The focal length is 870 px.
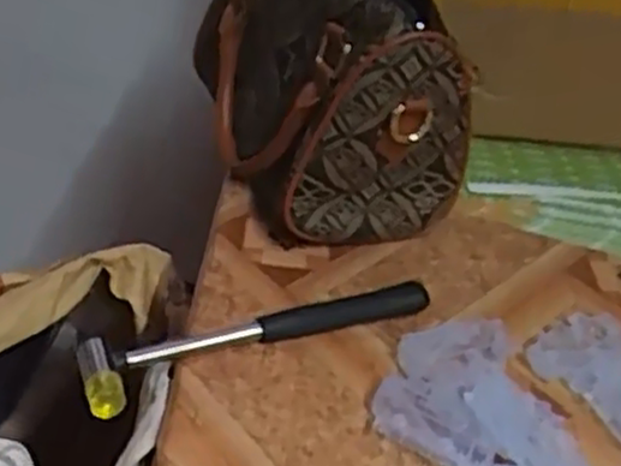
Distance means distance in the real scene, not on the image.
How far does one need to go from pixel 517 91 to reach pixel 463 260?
205 mm

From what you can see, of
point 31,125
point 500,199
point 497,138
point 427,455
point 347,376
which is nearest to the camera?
point 427,455

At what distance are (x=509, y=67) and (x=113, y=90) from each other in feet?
2.059

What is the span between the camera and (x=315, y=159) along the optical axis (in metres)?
0.550

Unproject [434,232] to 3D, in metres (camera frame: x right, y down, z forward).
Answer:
(0.087, -0.001, 0.619)

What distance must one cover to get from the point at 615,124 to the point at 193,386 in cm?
48.4

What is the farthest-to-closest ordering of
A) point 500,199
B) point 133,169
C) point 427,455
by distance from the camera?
point 133,169 > point 500,199 > point 427,455

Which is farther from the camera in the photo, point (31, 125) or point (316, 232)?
point (31, 125)

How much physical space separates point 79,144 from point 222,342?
32.90 inches

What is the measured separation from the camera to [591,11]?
0.699 m

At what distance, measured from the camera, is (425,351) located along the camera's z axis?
0.517 metres

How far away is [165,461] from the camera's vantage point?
1.433ft

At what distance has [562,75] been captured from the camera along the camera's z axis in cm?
72.8

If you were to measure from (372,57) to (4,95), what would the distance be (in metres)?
0.968

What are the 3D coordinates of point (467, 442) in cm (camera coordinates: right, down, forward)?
(7.9, 10.5, 44.4)

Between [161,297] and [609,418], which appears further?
[161,297]

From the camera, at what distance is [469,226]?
2.101ft

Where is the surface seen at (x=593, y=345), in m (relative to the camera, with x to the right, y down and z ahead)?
(0.172, 0.068, 0.536)

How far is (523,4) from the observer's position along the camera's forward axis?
2.346 feet

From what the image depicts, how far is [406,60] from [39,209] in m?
0.965

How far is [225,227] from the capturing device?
611 millimetres

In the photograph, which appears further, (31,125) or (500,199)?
(31,125)

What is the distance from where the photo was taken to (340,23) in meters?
0.569
